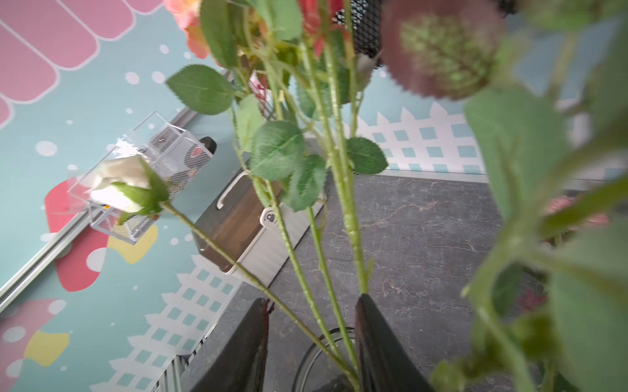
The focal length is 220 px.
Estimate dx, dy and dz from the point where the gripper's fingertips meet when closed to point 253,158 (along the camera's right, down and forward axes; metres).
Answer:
(-0.034, -0.069, 0.039)

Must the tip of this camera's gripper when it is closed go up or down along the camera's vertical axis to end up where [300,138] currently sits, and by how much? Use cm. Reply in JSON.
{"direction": "up", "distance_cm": 7.9}

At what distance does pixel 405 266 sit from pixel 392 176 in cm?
23.6

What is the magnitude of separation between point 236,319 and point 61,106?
2.071ft

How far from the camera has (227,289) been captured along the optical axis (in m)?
0.754

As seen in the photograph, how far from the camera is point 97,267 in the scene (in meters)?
0.548

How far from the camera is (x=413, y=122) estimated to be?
0.463 meters

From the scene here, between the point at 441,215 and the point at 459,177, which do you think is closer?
the point at 441,215

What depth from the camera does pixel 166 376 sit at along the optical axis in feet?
2.103

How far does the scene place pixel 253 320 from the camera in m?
0.082

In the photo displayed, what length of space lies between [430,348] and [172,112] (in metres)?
0.758

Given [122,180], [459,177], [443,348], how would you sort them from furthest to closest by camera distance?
[459,177]
[443,348]
[122,180]

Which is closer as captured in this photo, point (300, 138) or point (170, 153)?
point (300, 138)

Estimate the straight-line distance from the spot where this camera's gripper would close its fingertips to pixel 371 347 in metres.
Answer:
0.029

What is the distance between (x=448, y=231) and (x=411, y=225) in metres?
0.068

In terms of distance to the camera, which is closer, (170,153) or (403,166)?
(170,153)

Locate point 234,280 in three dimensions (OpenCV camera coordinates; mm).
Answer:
(-261, 293, 765)

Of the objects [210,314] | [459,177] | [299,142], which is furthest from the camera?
[210,314]

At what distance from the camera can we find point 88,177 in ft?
1.606

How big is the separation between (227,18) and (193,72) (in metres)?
0.038

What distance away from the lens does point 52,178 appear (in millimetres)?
491

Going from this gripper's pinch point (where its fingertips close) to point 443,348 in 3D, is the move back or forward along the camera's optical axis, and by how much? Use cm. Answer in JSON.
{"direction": "forward", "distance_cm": 21.8}

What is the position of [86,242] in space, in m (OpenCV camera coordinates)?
(-0.539, 0.118, 0.532)

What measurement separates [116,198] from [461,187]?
0.536 metres

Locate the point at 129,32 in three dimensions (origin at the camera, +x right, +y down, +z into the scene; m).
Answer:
(-0.447, -0.368, 0.545)

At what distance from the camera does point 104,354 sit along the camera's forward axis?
0.573 meters

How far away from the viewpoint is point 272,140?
0.127 meters
